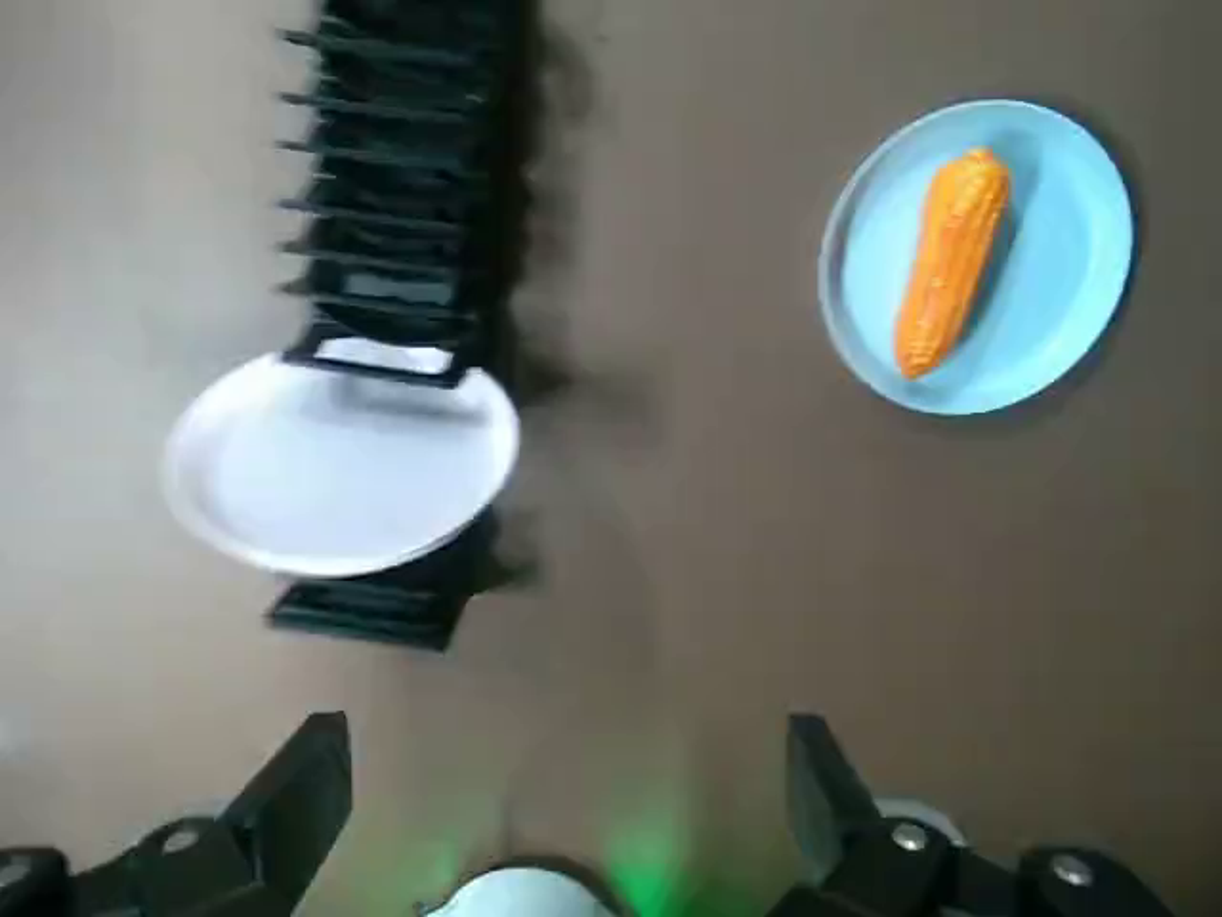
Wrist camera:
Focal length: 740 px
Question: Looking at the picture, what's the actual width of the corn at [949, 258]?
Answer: 0.042 m.

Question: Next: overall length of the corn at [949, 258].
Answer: 0.133 m.

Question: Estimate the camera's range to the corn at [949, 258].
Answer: 0.424 m.

